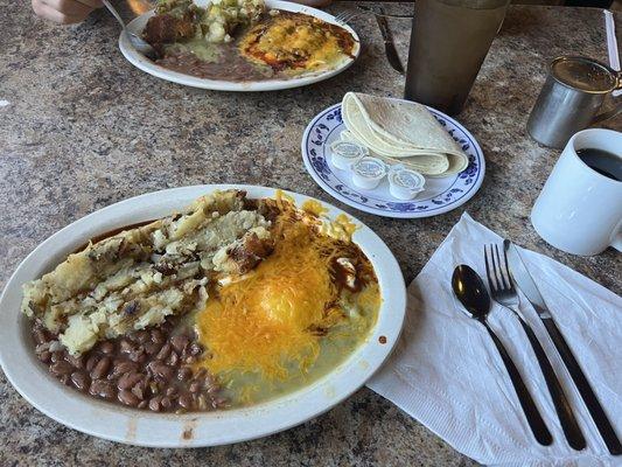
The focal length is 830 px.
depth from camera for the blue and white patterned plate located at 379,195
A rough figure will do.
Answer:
73 cm
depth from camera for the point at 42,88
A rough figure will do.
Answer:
84 cm
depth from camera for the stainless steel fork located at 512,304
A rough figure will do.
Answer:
65 cm
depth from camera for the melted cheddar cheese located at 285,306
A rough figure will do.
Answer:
61 cm
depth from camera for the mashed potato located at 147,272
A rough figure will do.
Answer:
63 cm
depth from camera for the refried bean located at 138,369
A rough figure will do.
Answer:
59 cm
